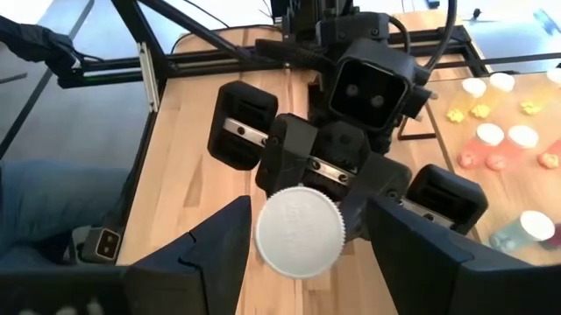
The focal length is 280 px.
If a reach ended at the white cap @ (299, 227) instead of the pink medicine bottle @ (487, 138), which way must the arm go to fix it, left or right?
right
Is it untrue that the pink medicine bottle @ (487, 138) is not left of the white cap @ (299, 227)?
no
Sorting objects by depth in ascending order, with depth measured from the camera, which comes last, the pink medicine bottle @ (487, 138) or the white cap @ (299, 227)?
the pink medicine bottle
